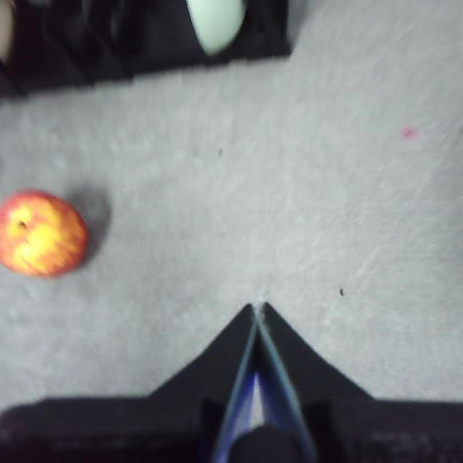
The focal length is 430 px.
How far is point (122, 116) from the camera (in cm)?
44.1
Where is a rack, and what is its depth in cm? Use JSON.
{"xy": [126, 43], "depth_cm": 44.5}
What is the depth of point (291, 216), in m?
0.352
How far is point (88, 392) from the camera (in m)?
0.373
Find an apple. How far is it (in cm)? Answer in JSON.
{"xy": [38, 234], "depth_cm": 35.6}
